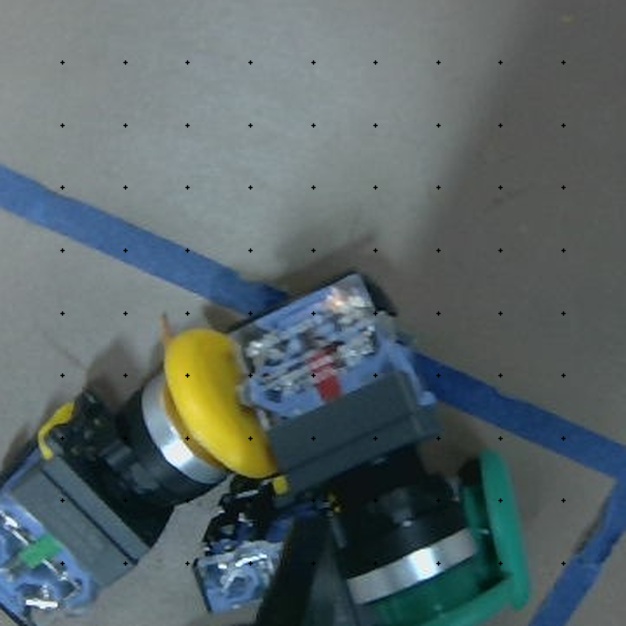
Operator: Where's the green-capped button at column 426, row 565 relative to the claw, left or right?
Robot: left
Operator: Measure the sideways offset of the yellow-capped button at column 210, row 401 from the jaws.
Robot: 5.9 centimetres left
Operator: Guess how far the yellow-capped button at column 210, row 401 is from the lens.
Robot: approx. 17.6 centimetres
